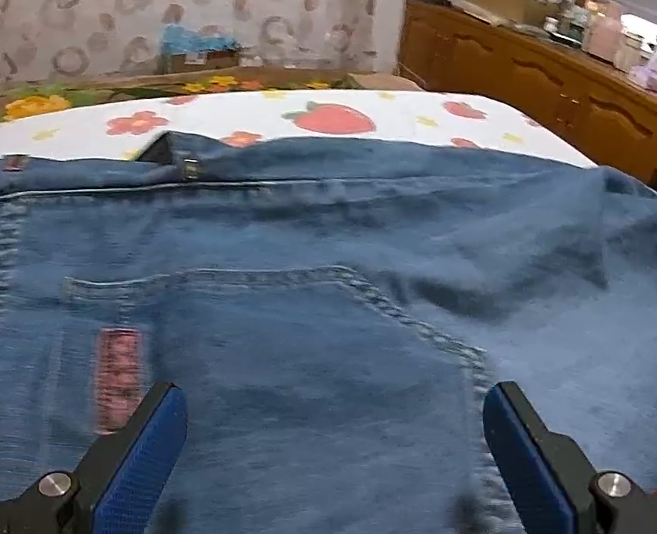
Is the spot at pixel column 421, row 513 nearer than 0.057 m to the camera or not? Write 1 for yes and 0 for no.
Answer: 0
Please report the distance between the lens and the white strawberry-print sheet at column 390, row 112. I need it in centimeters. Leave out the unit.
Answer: 42
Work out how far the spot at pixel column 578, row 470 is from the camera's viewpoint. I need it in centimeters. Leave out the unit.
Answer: 7
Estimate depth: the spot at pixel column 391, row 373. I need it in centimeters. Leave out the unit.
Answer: 16
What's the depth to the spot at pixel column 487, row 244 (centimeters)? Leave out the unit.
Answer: 23
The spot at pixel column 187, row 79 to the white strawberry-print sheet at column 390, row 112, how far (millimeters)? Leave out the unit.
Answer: 1009
